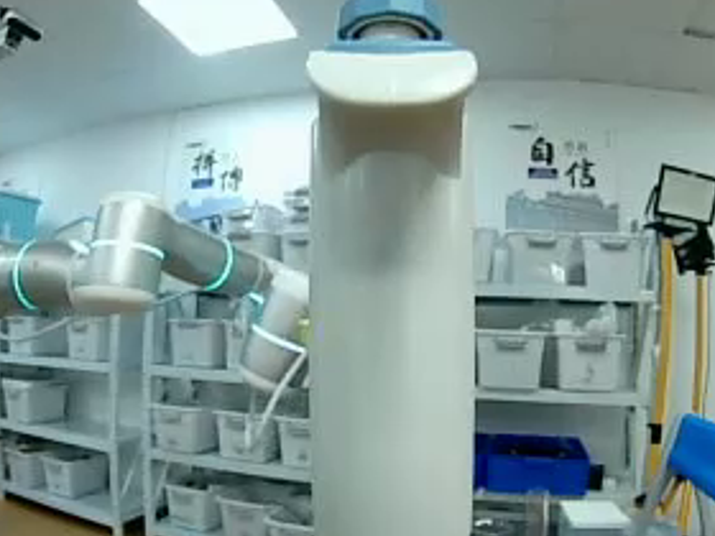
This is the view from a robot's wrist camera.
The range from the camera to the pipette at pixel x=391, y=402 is 0.07 m.
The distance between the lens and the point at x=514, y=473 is 1.92 m.
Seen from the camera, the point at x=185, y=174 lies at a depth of 3.30 m.
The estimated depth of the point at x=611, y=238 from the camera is 2.05 m.
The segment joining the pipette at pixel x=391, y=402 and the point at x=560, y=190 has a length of 2.83 m.
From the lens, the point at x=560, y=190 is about 2.66 m away.
